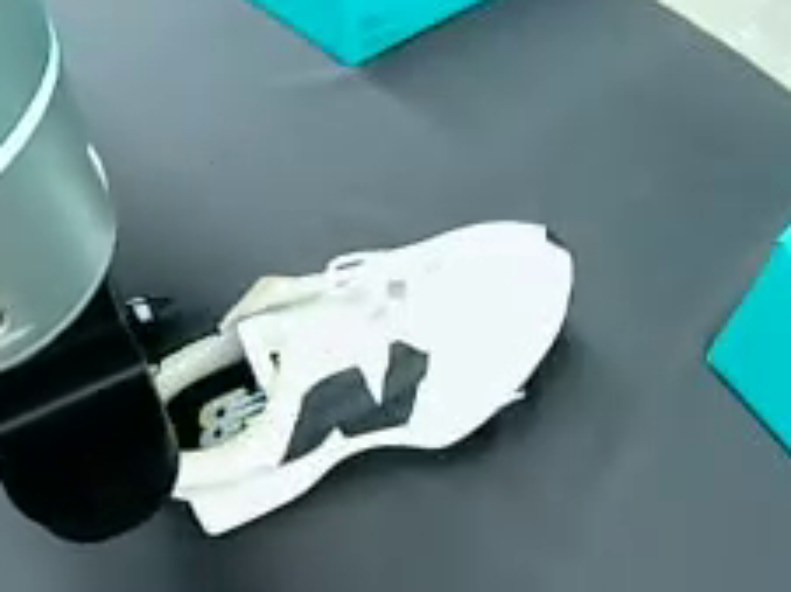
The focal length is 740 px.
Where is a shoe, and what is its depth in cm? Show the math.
Pixel: (400, 345)
Endpoints: (331, 265), (400, 445)
Apparent size = √((400 − 331)² + (445 − 265)²) = 193 px
Physical size ≈ 11.5 cm
Depth = focal length × physical size ÷ apparent size = 740 × 11.5 ÷ 193 = 44.1 cm
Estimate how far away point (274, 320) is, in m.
0.41
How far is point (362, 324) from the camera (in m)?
0.42
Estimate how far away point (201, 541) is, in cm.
46.3
